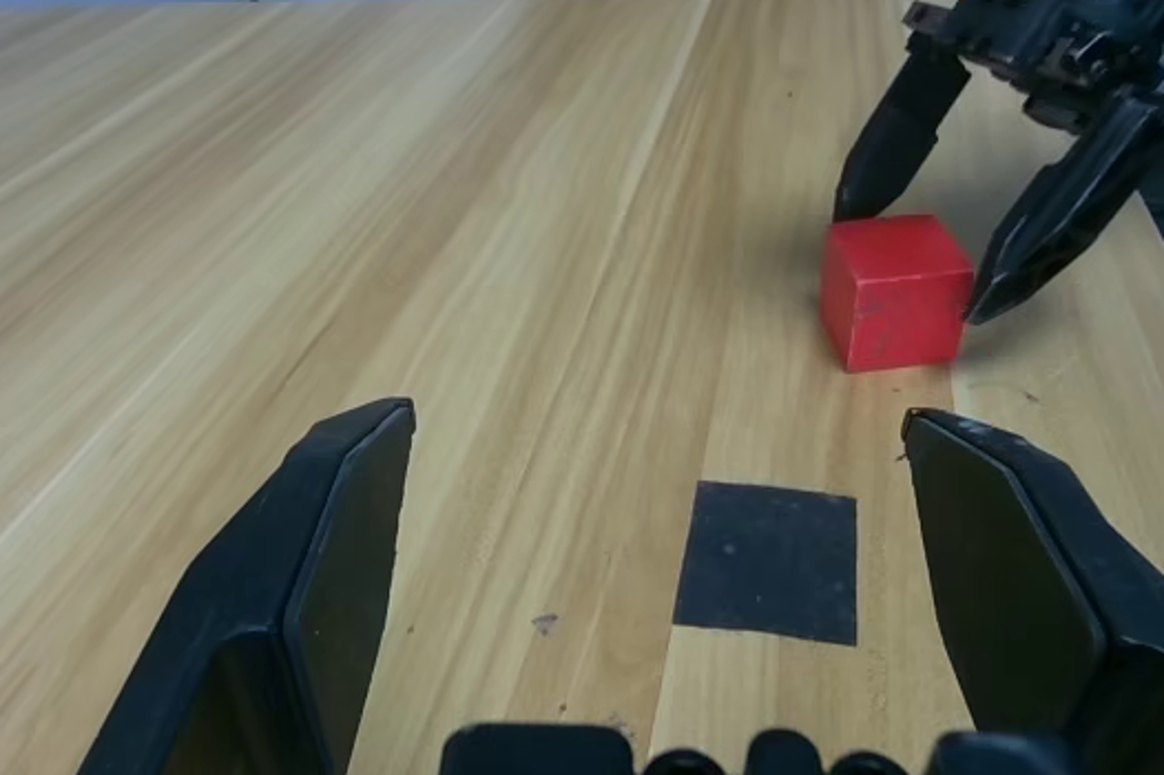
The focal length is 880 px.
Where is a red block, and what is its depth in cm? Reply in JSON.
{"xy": [899, 280], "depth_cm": 29.0}
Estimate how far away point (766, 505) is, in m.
0.268
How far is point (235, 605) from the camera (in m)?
0.076
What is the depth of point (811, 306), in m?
0.348
